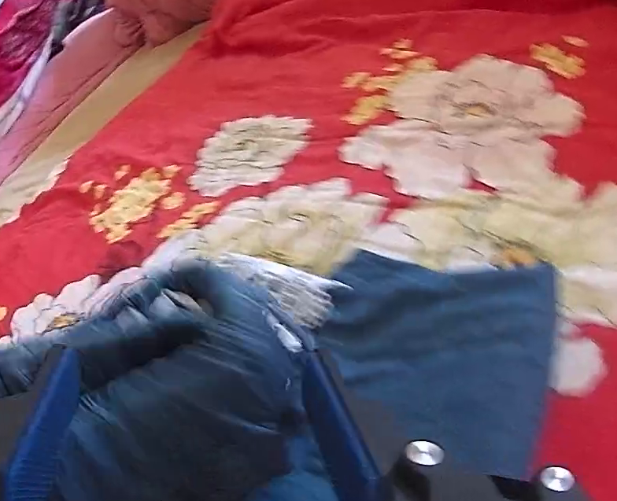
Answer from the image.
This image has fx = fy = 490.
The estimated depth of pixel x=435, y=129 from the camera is 32.5 cm.
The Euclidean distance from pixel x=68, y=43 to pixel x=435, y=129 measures 92.1 cm.
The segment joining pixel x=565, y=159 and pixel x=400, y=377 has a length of 17.5 cm.
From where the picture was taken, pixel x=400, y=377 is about 18.3 cm away.
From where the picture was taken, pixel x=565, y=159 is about 25.8 cm away.
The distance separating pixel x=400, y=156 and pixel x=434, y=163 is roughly 2.7 cm.
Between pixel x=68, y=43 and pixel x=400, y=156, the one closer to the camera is pixel x=400, y=156.
